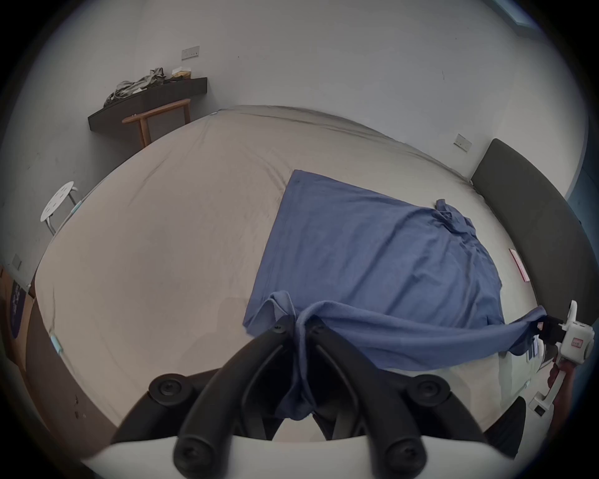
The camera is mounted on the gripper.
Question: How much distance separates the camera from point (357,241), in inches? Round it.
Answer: 12 in

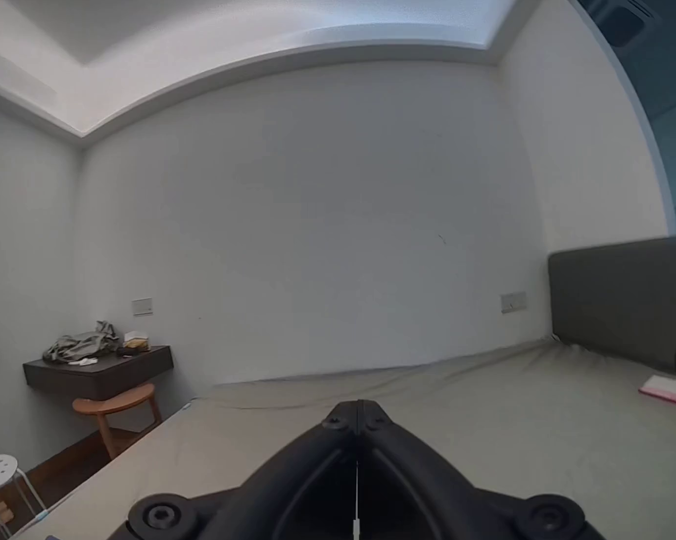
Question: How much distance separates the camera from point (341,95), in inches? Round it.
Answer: 57 in

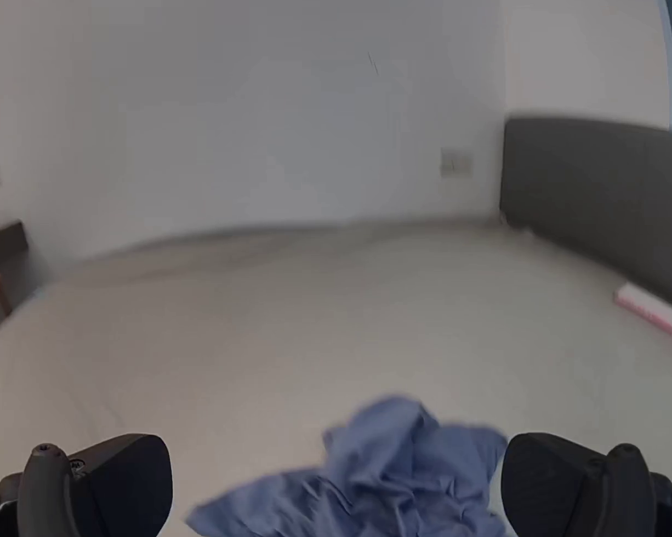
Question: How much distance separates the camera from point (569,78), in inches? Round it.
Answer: 34 in

